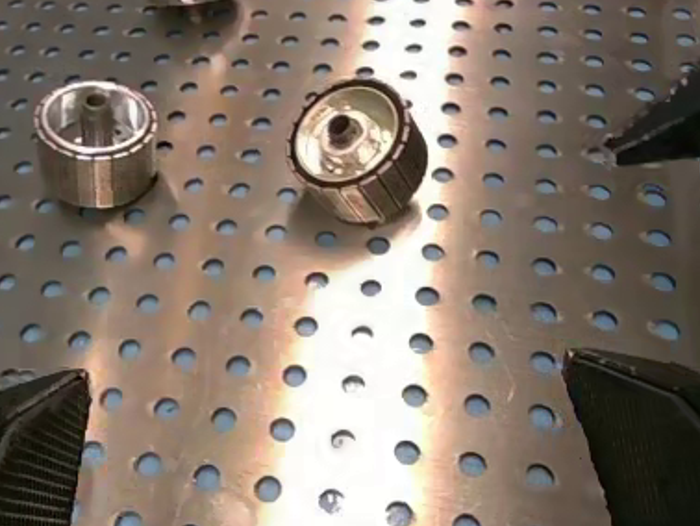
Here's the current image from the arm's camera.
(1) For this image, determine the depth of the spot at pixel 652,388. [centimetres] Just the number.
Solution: 9
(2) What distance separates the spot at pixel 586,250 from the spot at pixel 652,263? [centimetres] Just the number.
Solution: 2
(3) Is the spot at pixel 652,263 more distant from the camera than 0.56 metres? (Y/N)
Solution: N
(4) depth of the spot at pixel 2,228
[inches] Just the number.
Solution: 10
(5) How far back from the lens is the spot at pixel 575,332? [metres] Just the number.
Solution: 0.23
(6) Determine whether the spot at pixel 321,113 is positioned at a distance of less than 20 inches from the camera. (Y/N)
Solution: Y
